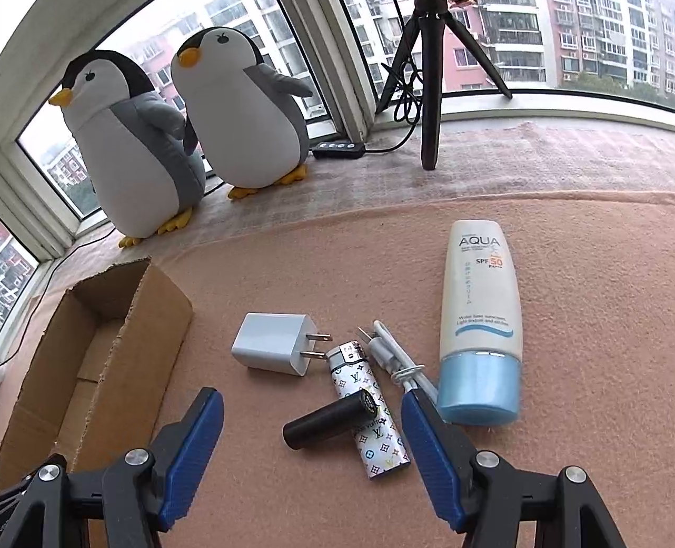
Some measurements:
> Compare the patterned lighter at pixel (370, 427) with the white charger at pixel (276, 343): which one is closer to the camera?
The patterned lighter.
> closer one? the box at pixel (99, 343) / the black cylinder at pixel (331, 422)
The black cylinder.
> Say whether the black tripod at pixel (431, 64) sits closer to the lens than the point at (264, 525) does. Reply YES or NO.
NO.
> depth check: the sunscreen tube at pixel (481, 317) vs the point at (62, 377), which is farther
The point at (62, 377).
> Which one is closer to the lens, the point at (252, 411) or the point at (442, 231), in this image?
The point at (252, 411).
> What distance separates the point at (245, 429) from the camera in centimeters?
18.1 centimeters.
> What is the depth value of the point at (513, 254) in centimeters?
21.0 centimeters.
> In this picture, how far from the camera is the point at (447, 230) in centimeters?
24.5 centimeters.
